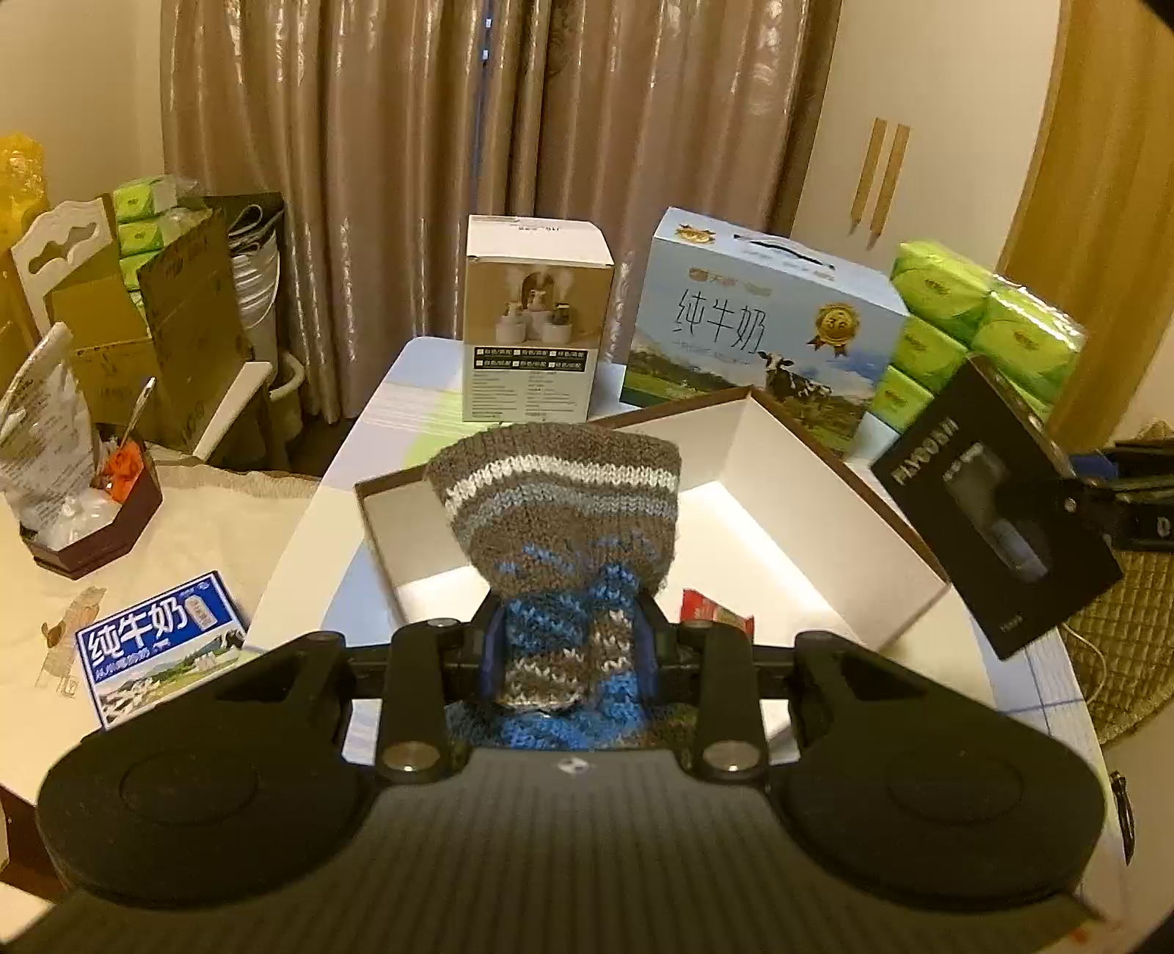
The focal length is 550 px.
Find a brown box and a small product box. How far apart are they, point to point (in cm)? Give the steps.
Brown box: pixel (189, 343), depth ≈ 88.1 cm
Small product box: pixel (536, 276), depth ≈ 45.8 cm
Offset across the image ≈ 74.0 cm
Depth offset = 88.1 − 45.8 = 42.3 cm
Straight-line distance = √(offset across the image² + depth offset²) = √(74.0² + 42.3²) = 85.2 cm
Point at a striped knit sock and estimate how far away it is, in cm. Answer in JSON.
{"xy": [564, 514], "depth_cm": 14.8}
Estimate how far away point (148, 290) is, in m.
0.703
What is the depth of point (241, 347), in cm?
114.8
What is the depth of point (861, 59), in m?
0.799
